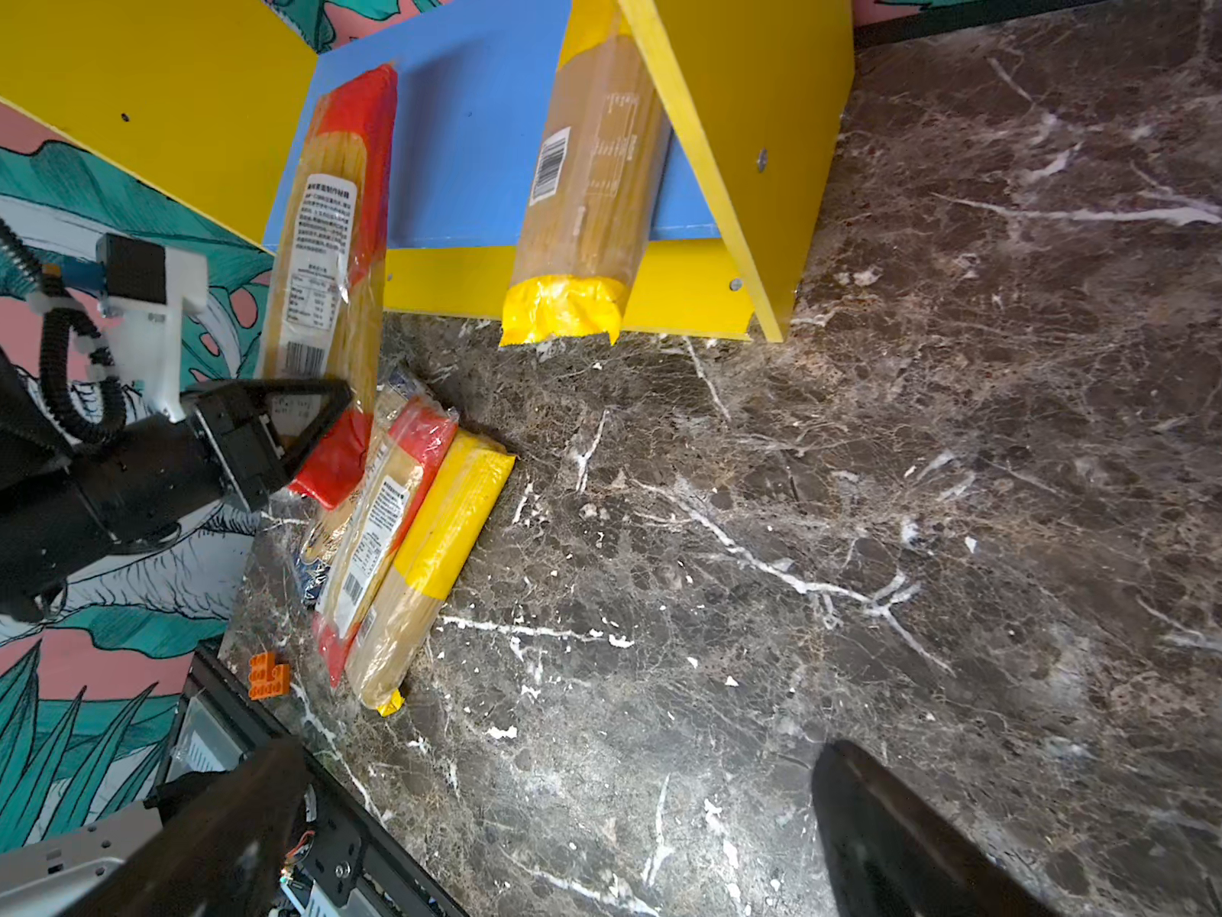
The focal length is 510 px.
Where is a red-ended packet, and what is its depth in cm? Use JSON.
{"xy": [410, 447], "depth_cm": 50.0}
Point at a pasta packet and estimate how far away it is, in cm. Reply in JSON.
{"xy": [324, 316], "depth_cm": 34.9}
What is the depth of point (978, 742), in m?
0.284
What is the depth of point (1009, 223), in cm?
32.0
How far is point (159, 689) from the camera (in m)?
0.708
